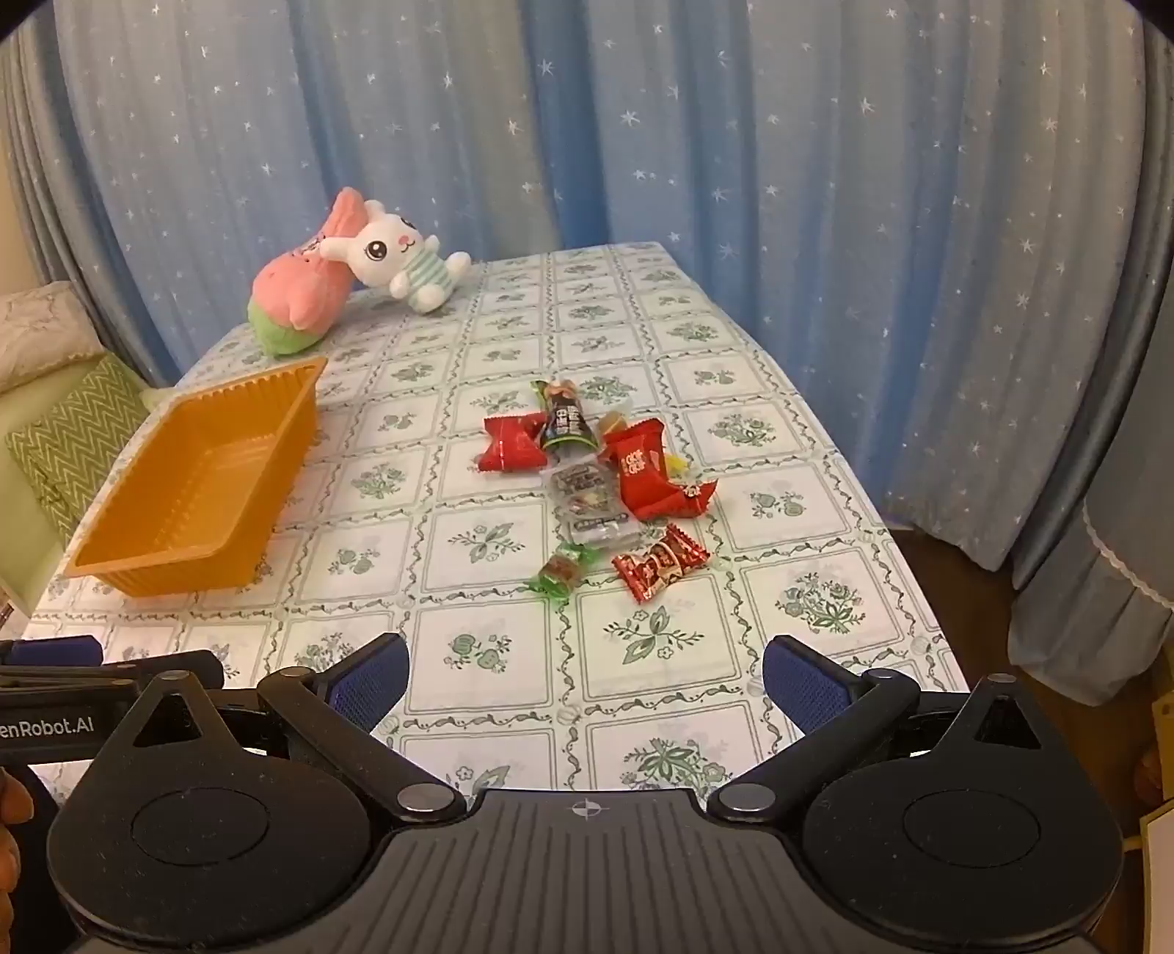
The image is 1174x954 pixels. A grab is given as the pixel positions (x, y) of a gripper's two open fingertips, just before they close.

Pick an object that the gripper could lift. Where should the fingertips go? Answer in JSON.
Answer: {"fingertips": [[609, 582], [712, 547]]}

